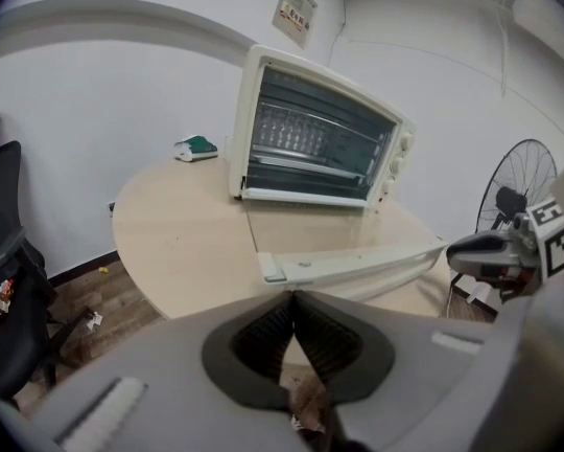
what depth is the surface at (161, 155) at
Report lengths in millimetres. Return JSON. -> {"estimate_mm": 763}
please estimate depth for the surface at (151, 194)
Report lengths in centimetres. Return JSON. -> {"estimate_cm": 26.3}
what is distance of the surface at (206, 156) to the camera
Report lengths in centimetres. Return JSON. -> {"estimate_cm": 53.0}
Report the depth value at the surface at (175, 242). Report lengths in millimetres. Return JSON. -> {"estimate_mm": 185}
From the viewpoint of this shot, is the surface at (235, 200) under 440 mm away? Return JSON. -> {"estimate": true}
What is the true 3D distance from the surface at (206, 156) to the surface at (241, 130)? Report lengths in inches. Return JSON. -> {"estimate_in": 15.8}
